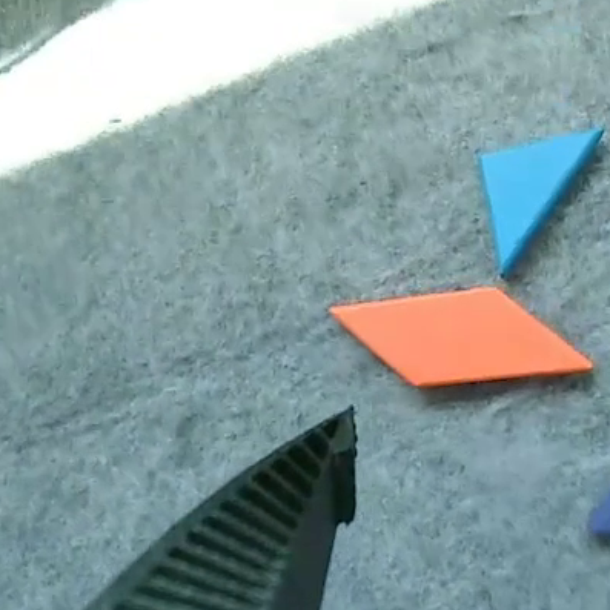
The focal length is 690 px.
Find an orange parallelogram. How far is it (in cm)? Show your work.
Pixel: (463, 337)
Opposite edges: (457, 291), (466, 383)
Size in pixels = √((466 - 457)² + (383 - 291)²) = 92 px
Real size ≈ 2.7 cm
Depth = focal length · real size / size in pixels = 690 · 2.7 / 92 = 20.3 cm
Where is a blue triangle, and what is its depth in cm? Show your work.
Pixel: (527, 179)
Opposite edges: (483, 154), (555, 205)
Size in pixels = √((555 - 483)² + (205 - 154)²) = 88 px
Real size ≈ 2.6 cm
Depth = focal length · real size / size in pixels = 690 · 2.6 / 88 = 20.4 cm
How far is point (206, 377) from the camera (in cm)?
22.8
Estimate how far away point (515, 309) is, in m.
0.195
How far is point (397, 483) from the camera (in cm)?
20.8
